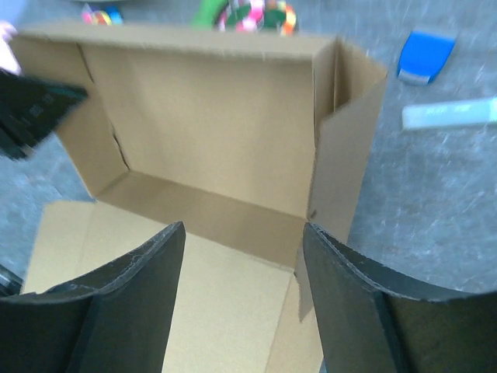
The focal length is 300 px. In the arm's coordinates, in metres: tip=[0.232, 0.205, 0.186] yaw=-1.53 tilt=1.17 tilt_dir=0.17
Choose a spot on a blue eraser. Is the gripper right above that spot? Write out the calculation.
Blue eraser: at (427, 50)
Going straight down, the gripper lands at: (293, 252)
Offset right in the picture ≈ 0.147 m
Offset up in the picture ≈ 0.194 m
Picture right, in the arm's axes = (cos(yaw), sin(yaw)) = (cos(-1.53), sin(-1.53)) = (0.041, -0.999)
Picture up, in the arm's axes = (-sin(yaw), cos(yaw)) = (0.999, 0.041)
Move = offset right × picture right + offset up × picture up = 0.147 × (0.041, -0.999) + 0.194 × (0.999, 0.041) = (0.200, -0.139) m
Target = tip + move = (0.232, 0.205) + (0.200, -0.139) = (0.432, 0.066) m
Distance to move = √(0.200² + (-0.139)²) = 0.244 m
Lined up (within 0.02 m)? 0.244 ≥ 0.02, so no
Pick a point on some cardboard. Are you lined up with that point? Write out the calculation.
Cardboard: at (200, 126)
Going straight down, the gripper lands at: (293, 252)
Offset right in the picture ≈ -0.074 m
Offset up in the picture ≈ 0.119 m
Picture right, in the arm's axes = (cos(yaw), sin(yaw)) = (cos(-1.53), sin(-1.53)) = (0.041, -0.999)
Picture up, in the arm's axes = (-sin(yaw), cos(yaw)) = (0.999, 0.041)
Move = offset right × picture right + offset up × picture up = -0.074 × (0.041, -0.999) + 0.119 × (0.999, 0.041) = (0.116, 0.079) m
Target = tip + move = (0.232, 0.205) + (0.116, 0.079) = (0.348, 0.284) m
Distance to move = √(0.116² + 0.079²) = 0.140 m
Lined up (within 0.02 m)? 0.140 ≥ 0.02, so no
